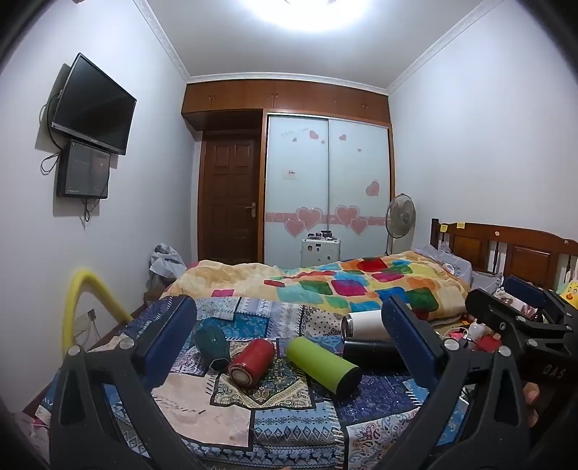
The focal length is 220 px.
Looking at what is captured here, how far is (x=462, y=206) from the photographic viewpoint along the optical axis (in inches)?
52.00

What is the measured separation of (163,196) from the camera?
2.01 m

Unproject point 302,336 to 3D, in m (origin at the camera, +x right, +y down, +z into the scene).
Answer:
(0.044, 0.350, 0.698)

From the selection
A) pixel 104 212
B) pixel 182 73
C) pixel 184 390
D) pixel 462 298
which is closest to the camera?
pixel 184 390

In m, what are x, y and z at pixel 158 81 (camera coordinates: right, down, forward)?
(-1.228, -1.417, 1.438)

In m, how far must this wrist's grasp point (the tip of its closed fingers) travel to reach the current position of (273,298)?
0.71

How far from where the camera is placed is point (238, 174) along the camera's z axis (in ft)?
9.54

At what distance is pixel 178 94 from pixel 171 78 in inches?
11.81

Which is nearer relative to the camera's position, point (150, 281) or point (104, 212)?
point (104, 212)

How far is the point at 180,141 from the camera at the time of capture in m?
2.28

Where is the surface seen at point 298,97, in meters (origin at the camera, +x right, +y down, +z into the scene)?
(0.110, -1.569, 2.243)

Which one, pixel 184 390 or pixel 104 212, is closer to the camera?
pixel 184 390

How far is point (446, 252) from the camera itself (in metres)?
1.45

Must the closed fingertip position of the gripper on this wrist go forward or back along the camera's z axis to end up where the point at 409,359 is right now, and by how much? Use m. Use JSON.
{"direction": "back", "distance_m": 0.051}

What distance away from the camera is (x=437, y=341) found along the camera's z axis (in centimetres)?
7.0

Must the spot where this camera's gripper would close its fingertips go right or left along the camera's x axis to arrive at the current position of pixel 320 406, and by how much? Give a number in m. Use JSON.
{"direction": "right", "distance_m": 0.053}

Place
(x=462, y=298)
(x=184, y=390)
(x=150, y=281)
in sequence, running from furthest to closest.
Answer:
(x=150, y=281), (x=462, y=298), (x=184, y=390)

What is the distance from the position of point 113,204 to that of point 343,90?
267.1 cm

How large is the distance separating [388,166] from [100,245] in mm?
2904

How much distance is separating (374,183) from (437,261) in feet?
4.61

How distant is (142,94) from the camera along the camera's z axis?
1.26m

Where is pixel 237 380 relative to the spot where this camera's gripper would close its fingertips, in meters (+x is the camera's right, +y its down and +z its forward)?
(-0.096, 0.237, 0.205)

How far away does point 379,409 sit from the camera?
10.21 inches

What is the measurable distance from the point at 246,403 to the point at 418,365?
13.59 inches

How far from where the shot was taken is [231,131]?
285.1 cm

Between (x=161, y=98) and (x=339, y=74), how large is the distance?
78.20 inches
